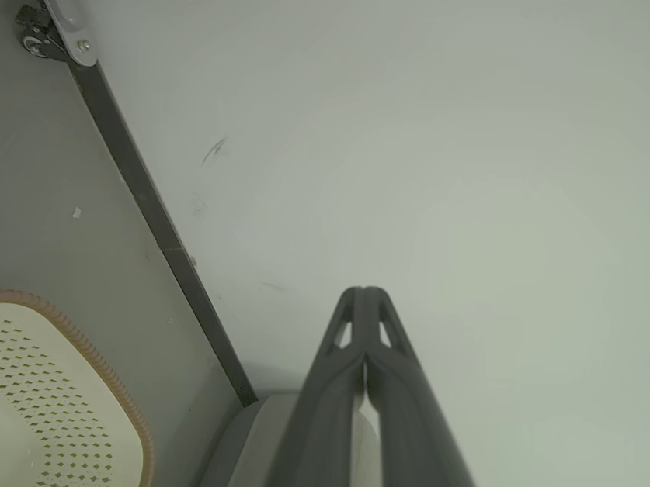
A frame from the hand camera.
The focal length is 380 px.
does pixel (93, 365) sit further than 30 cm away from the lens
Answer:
Yes
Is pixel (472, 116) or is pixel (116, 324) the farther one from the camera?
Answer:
Pixel (116, 324)
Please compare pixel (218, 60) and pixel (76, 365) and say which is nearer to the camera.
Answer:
Pixel (76, 365)
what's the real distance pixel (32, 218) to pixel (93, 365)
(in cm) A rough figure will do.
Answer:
22 cm
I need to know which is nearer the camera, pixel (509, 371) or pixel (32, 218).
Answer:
Pixel (32, 218)
